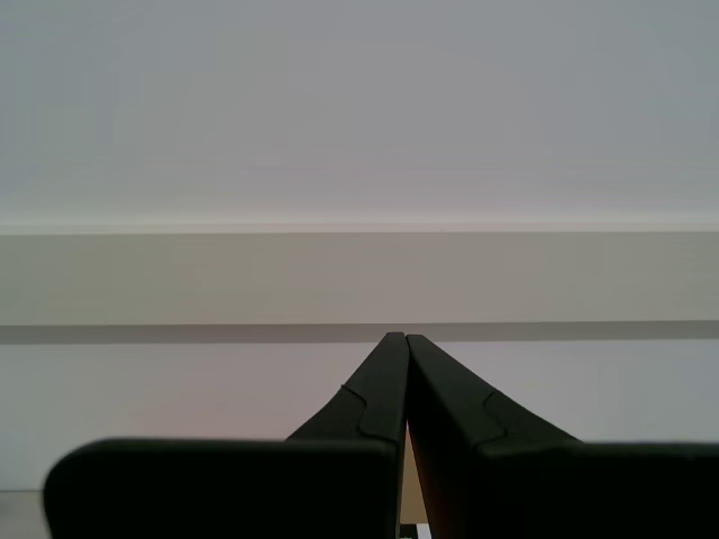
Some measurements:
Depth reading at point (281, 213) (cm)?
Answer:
41.8
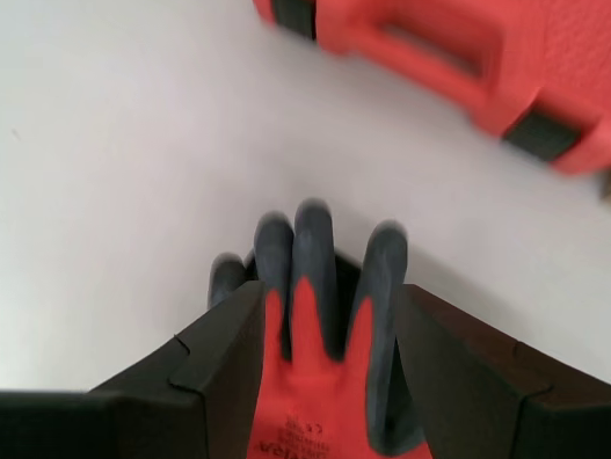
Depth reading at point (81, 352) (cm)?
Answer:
30.0
